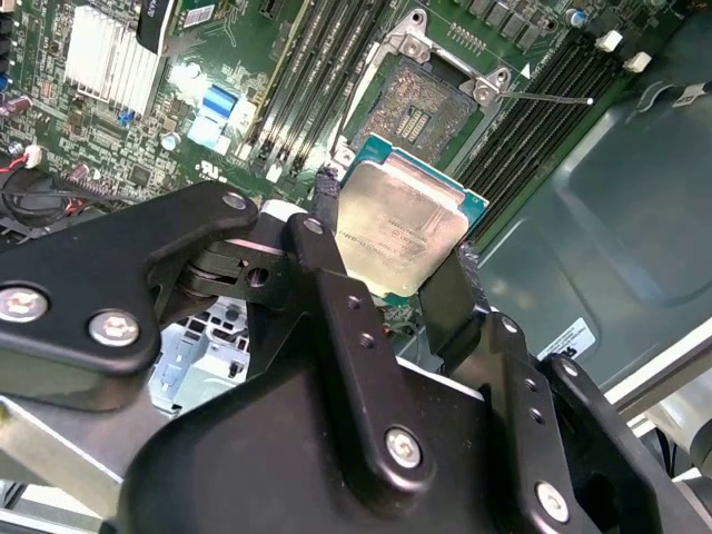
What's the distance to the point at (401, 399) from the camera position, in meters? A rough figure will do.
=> Depth: 0.07 meters.
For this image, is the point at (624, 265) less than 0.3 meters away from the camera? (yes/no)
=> Yes
